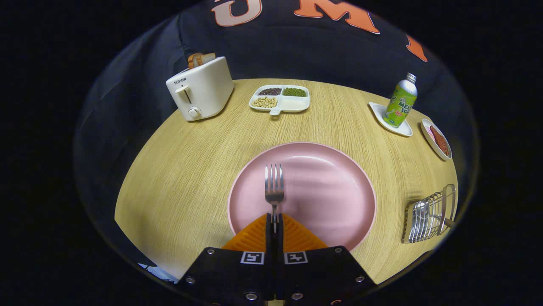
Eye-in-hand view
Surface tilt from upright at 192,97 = 1 degree
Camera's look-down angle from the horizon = 54 degrees
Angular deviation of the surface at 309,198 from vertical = 88 degrees
